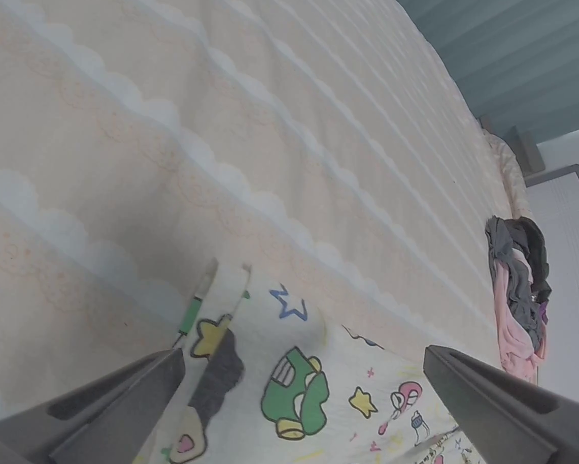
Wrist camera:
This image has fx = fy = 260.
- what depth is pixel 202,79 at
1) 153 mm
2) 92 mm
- 1
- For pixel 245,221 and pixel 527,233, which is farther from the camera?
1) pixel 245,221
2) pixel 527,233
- 2
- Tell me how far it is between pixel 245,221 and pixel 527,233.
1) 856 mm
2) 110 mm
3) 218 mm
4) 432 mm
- 1
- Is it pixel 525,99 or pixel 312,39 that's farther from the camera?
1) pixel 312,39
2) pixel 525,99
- 2
